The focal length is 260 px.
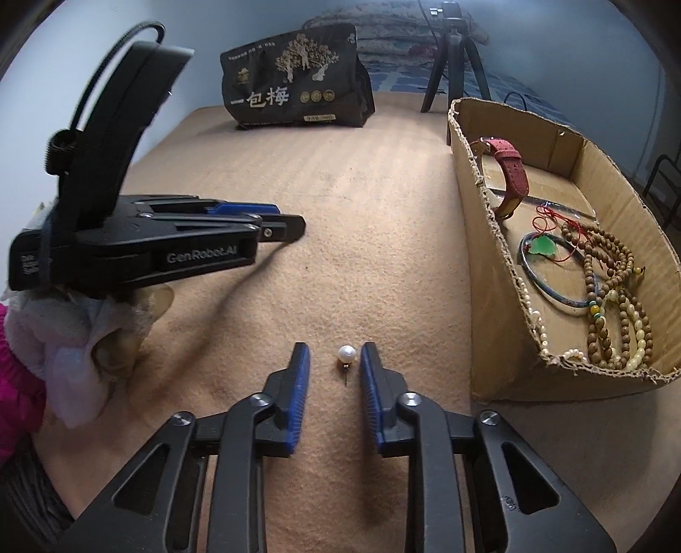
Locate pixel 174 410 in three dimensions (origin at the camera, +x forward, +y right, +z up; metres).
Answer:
(0.117, -0.092, -0.074)

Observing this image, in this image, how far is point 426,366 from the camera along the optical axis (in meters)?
0.118

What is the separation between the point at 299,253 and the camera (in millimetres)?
172

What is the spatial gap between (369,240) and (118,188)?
0.147 m

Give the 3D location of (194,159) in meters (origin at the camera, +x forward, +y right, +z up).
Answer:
(0.322, -0.212, 0.186)

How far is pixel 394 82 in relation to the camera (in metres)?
0.523

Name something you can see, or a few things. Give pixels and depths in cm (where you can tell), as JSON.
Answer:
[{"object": "bangle", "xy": [553, 280]}, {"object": "cardboard box", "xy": [485, 272], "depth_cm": 9.9}, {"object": "green pendant", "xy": [545, 246], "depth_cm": 14.2}, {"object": "red watch", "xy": [510, 174], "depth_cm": 12.3}]

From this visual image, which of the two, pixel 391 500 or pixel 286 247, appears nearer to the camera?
pixel 391 500

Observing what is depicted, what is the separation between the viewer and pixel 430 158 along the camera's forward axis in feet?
0.760

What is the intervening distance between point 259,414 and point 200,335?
98 millimetres

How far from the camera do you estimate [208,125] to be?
432 millimetres

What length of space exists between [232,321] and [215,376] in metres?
0.035

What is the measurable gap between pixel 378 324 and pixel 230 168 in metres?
0.256

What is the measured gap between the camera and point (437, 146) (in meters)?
0.250

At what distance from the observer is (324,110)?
0.964ft

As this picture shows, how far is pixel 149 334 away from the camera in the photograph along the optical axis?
0.150 m

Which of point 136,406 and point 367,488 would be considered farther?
point 136,406

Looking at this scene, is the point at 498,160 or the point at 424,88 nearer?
the point at 498,160
